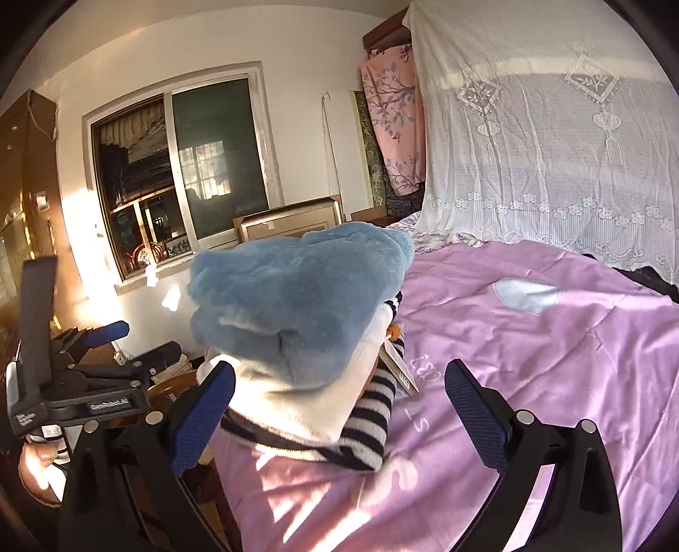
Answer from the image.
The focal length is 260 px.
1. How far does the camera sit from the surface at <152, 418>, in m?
0.064 m.
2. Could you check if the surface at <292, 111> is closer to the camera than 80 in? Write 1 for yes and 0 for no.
1
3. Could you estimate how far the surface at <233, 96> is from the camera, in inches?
46.0 in.
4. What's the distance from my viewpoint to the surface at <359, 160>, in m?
1.516 m.
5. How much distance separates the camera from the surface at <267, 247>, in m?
0.253 m.
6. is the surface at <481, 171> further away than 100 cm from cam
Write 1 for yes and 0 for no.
0
